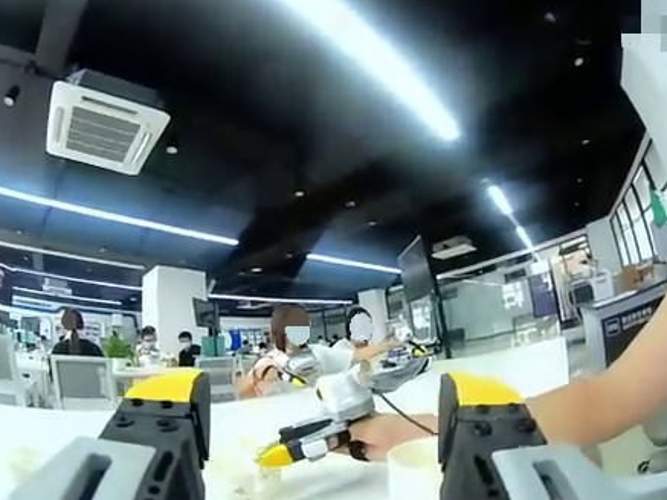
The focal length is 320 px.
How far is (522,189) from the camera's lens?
4.169 m

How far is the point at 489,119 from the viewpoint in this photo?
270.0 centimetres

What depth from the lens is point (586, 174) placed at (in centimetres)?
382.2

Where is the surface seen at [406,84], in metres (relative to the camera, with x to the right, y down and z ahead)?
(0.554, -1.234, 2.143)

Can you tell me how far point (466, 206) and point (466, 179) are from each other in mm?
870

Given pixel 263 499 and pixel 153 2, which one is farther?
pixel 153 2

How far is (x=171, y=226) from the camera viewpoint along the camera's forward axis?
3917 millimetres

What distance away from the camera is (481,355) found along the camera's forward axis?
1513 mm

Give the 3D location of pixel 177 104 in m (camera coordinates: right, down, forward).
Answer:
(-1.195, -1.099, 2.074)

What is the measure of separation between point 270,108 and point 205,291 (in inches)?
182.47

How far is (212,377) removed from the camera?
2749 millimetres

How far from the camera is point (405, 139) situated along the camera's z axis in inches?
115.02

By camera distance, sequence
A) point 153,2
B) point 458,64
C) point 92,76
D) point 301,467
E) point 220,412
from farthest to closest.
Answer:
point 458,64, point 92,76, point 153,2, point 220,412, point 301,467

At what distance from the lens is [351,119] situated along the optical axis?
2.581 m

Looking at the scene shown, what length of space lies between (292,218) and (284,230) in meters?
0.405

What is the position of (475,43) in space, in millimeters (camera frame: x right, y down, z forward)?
(1052, -1499, 1835)

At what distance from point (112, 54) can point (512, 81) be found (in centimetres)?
313.4

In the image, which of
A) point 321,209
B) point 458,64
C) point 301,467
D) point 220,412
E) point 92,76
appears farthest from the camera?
point 321,209

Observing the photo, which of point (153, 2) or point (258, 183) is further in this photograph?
point (258, 183)

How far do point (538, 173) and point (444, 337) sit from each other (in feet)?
10.630

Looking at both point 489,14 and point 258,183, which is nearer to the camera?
point 489,14

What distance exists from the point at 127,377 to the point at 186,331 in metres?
2.920

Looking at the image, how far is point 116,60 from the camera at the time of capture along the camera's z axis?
1.522 m
